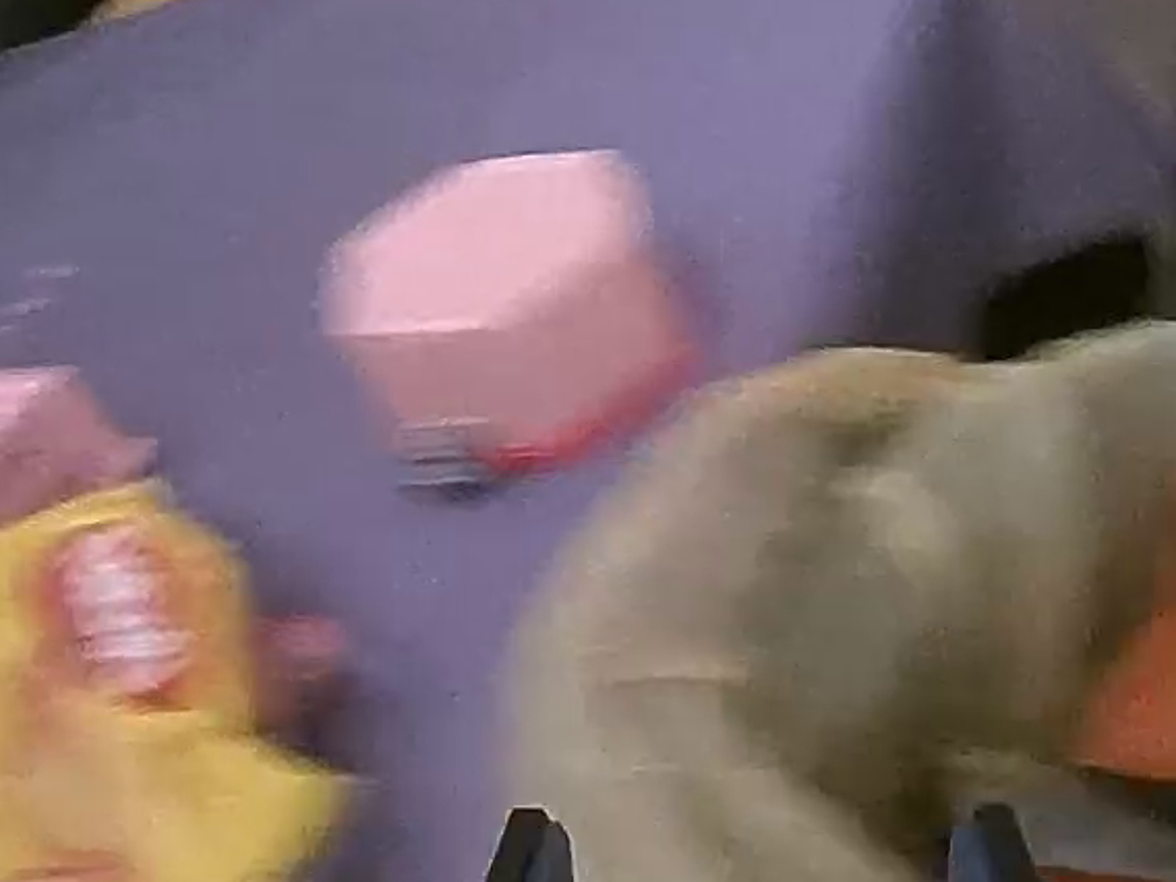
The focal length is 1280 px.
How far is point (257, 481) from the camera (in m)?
0.260
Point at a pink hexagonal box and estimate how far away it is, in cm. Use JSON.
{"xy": [506, 309], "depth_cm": 22.3}
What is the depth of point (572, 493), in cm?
23.5
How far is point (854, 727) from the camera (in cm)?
22.1
